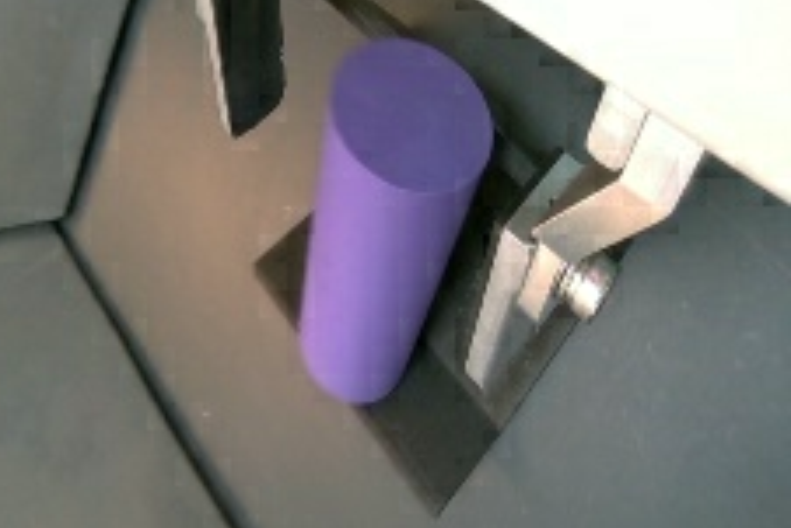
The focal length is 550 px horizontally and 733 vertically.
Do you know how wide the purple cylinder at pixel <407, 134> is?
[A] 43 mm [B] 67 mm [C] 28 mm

[A]

